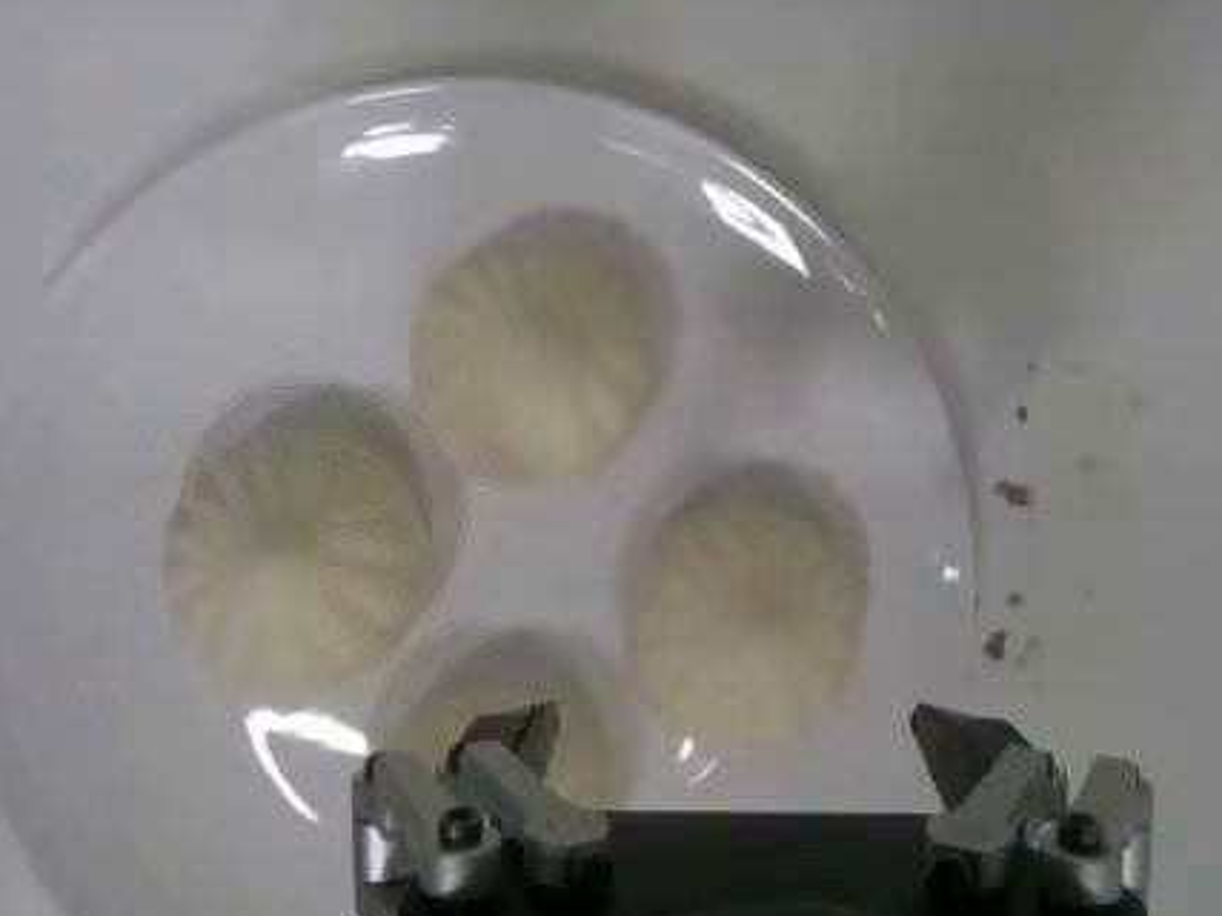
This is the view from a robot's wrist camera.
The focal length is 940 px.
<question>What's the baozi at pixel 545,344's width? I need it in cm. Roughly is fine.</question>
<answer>Around 9 centimeters across.</answer>
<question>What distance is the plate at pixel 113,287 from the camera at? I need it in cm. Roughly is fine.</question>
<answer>Its depth is about 28 centimeters.</answer>
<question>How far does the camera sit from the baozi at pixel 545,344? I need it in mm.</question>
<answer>Approximately 309 millimeters.</answer>
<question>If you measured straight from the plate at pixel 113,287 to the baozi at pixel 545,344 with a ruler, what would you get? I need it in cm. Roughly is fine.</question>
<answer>Just about 13 centimeters.</answer>
